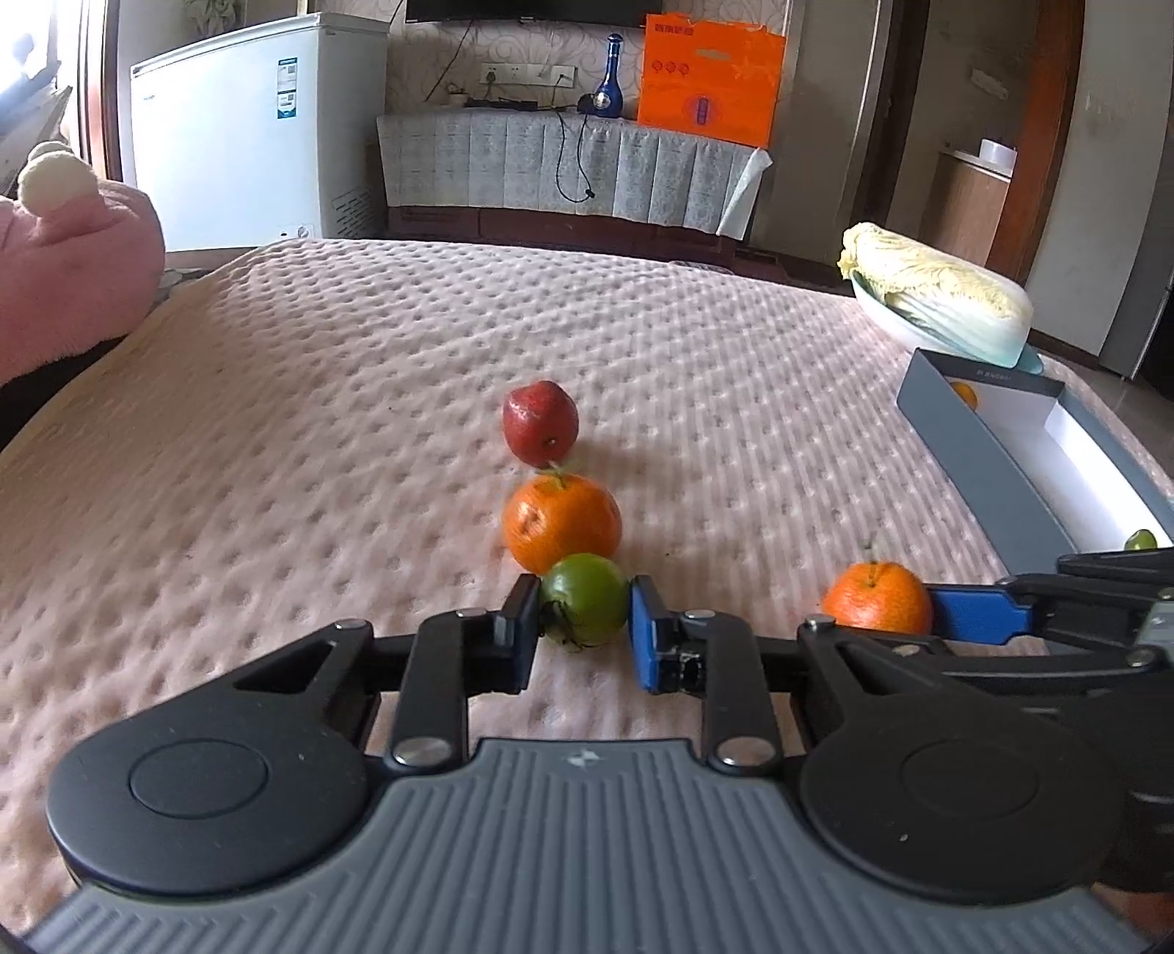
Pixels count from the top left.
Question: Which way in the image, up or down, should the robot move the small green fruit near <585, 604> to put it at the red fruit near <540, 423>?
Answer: Up.

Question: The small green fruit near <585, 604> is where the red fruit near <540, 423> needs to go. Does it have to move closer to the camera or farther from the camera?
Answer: Closer.

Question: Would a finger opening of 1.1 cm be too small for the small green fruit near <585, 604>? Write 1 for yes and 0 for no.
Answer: 1

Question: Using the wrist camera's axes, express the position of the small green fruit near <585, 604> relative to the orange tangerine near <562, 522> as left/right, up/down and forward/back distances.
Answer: Right: 0.7 cm, then down: 1.9 cm, then back: 2.9 cm.

